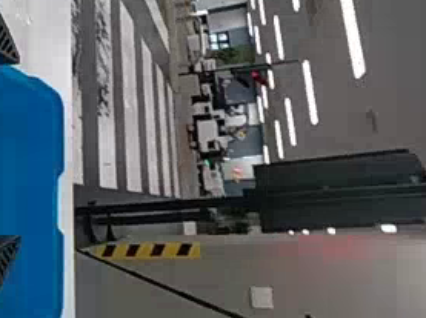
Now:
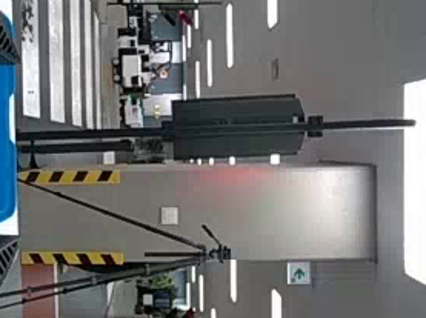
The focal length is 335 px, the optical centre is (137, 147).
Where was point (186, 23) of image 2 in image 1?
[261, 84]
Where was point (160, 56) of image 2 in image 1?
[236, 118]
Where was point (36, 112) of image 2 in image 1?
[113, 184]
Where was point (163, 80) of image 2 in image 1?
[241, 143]
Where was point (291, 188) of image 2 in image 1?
[423, 266]
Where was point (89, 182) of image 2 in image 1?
[168, 256]
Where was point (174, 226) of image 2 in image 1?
[269, 311]
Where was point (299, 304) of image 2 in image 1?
out of view
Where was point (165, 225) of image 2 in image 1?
[258, 309]
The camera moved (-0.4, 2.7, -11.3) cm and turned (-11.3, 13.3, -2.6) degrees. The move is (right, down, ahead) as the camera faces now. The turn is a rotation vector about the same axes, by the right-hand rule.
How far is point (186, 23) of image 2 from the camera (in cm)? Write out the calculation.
Match in image 1: (261, 84)
Lens distortion: small
With the camera's turn undone = (261, 84) rotated by (11.3, -13.3, 2.6) degrees = (187, 22)
Parallax in x = 187 − 186 = 1 px, too small to triangulate
Depth by eye ≈ 806.5 cm
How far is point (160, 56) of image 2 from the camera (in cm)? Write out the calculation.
Match in image 1: (236, 118)
Lens distortion: small
With the camera's turn undone = (236, 118) rotated by (11.3, -13.3, 2.6) degrees = (160, 55)
Parallax in y = 55 − 56 = -1 px, too small to triangulate
Depth by eye ≈ 830.0 cm
